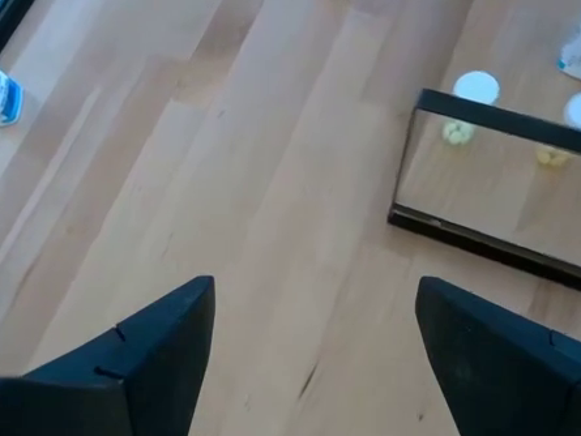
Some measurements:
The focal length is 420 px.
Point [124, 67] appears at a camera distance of 18 inches.
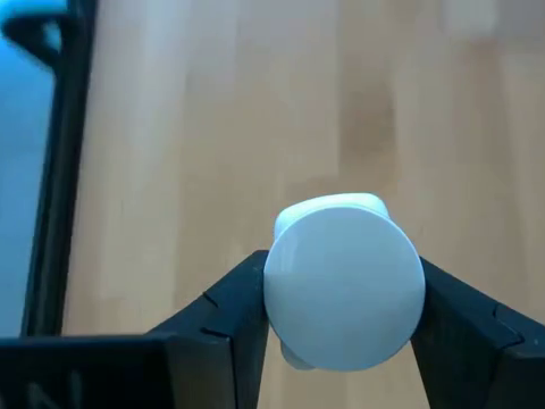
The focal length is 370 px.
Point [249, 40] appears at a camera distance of 14 inches.
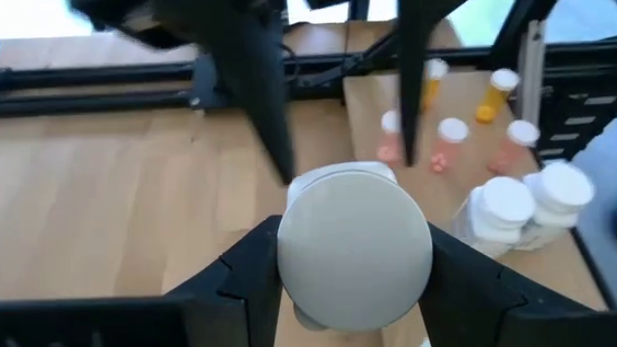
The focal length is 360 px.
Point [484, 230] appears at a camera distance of 10 inches.
